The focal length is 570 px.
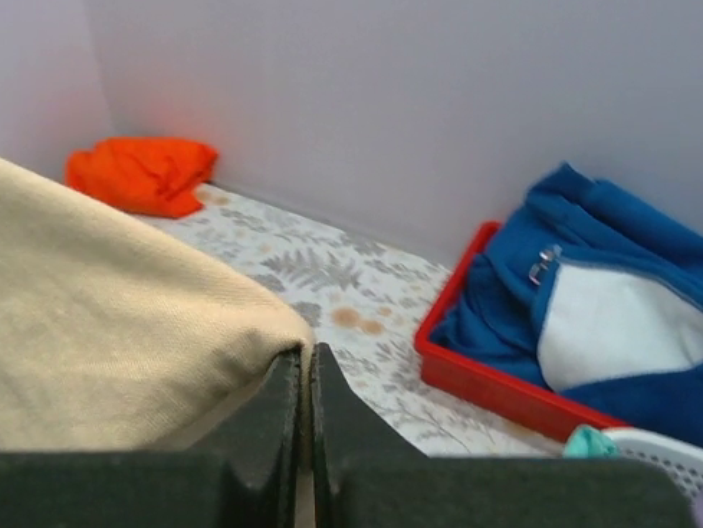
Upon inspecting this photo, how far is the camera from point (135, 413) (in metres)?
0.14

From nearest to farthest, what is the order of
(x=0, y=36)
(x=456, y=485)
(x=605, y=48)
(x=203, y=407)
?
(x=456, y=485), (x=203, y=407), (x=605, y=48), (x=0, y=36)

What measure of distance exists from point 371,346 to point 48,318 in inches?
24.53

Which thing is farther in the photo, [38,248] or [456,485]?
[38,248]

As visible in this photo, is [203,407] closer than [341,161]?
Yes

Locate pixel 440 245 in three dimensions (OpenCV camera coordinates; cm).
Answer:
(14.0, -2.9, 91.2)

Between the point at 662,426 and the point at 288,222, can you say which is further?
the point at 288,222

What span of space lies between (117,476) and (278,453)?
46 millimetres

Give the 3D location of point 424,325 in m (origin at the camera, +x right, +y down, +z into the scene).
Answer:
(0.086, 0.074, 0.677)

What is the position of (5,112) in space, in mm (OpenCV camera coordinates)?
(-574, -251, 899)

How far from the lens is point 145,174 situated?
0.96 m

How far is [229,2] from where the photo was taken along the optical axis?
2.799 feet

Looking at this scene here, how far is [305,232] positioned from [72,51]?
0.54 meters

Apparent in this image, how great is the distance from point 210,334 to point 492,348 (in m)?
0.60

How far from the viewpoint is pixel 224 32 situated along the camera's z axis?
0.88 metres

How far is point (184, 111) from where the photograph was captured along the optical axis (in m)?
1.01

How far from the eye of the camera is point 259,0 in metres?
0.83

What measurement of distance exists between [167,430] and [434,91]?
2.362 ft

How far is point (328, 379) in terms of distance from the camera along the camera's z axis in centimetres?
11.2

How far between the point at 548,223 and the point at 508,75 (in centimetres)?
19.3

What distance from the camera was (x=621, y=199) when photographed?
0.71 metres

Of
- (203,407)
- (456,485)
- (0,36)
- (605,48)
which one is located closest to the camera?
(456,485)

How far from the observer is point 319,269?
86.2 cm
